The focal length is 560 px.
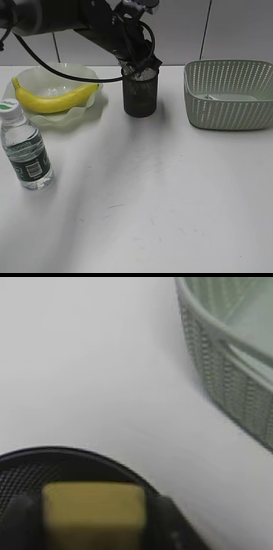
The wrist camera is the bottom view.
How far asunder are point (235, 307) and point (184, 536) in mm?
196

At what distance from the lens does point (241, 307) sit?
0.281m

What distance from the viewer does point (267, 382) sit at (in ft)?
0.620

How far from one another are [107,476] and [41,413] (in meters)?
0.120

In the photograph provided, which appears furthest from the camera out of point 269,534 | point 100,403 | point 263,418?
point 100,403

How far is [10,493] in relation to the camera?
0.520 feet

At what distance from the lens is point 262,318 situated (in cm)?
28.3

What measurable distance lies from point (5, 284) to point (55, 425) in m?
0.090

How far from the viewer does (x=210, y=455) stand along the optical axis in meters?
0.259

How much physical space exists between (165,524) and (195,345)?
0.380 ft

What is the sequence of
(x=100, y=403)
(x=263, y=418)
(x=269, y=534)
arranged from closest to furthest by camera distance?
(x=263, y=418), (x=269, y=534), (x=100, y=403)

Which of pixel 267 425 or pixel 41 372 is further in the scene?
pixel 41 372

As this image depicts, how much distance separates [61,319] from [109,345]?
3.0 centimetres

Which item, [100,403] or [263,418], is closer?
[263,418]

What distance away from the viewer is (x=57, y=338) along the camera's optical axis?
0.287 metres

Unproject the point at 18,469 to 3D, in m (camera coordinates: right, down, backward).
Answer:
(-0.033, 0.016, -0.158)

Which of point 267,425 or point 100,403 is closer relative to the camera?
point 267,425

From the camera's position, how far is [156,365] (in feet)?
0.912

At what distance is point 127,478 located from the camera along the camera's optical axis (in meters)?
0.155

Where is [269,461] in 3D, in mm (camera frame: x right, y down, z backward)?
(58, 21, -257)

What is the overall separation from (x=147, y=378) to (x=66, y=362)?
0.041 metres

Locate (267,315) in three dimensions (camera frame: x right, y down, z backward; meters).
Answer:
(0.064, -0.048, -0.284)

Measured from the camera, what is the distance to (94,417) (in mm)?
268
